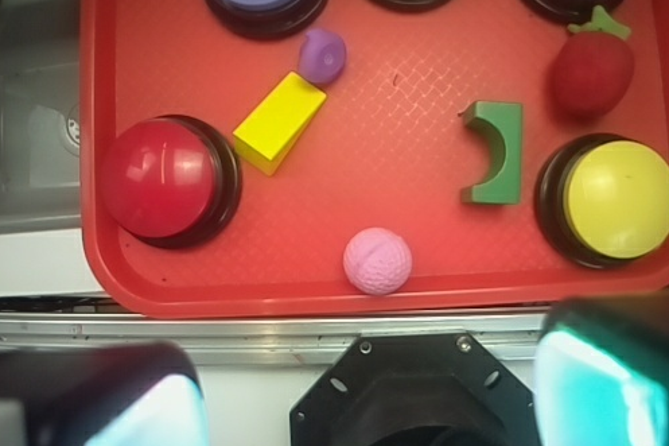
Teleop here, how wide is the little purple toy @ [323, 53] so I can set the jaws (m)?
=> about 0.029 m
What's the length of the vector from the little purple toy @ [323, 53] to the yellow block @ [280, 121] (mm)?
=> about 52 mm
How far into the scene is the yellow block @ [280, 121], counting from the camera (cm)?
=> about 28.7 cm
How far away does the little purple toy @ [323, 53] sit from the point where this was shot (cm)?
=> about 28.0 cm
